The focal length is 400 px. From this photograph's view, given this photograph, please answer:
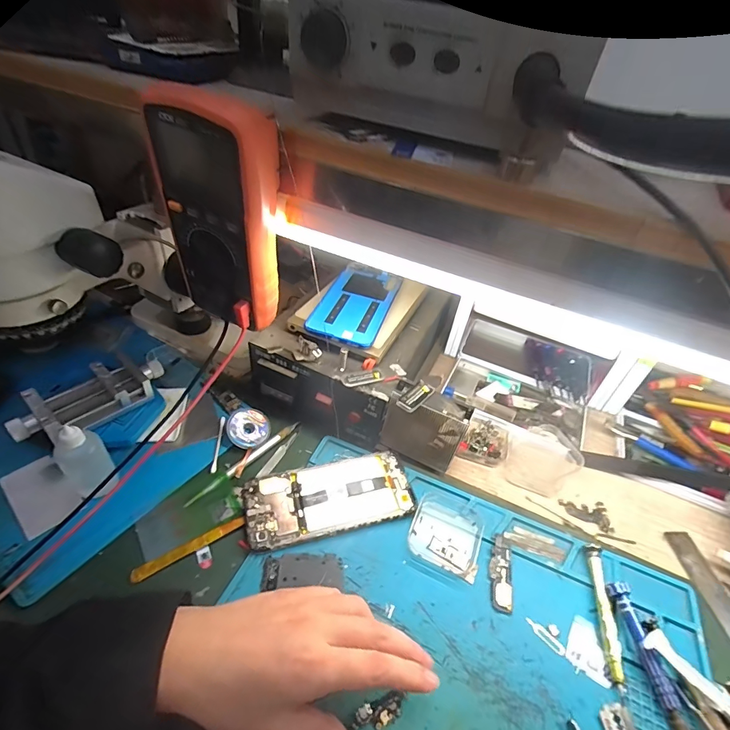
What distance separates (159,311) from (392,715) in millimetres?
532

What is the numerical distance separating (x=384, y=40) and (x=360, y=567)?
390 millimetres

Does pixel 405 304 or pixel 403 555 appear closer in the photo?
pixel 403 555

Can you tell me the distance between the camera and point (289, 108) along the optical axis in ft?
1.02

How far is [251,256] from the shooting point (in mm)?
312

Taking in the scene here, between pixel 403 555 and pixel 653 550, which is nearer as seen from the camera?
pixel 403 555

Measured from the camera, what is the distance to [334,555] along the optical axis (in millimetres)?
360

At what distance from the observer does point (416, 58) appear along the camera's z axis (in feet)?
0.78

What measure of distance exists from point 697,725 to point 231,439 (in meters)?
0.45

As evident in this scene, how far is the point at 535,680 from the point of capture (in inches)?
12.13

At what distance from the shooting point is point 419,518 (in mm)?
390

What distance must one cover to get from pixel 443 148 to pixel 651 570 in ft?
1.38

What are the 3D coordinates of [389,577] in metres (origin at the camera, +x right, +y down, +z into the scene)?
(0.022, 0.187, 0.353)

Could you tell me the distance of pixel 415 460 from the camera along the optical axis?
0.44 m

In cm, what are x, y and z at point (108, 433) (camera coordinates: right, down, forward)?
(-26.1, 7.0, 41.0)

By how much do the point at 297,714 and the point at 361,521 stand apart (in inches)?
6.03

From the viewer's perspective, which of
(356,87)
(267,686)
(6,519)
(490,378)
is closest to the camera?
(267,686)

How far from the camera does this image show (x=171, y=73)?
1.084 feet

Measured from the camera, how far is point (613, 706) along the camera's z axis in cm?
29.6

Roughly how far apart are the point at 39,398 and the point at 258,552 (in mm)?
268

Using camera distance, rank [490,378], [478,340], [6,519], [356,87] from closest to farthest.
1. [356,87]
2. [6,519]
3. [490,378]
4. [478,340]

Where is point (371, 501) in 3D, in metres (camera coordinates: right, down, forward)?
(0.006, 0.134, 0.394)

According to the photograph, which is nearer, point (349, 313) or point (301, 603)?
point (301, 603)
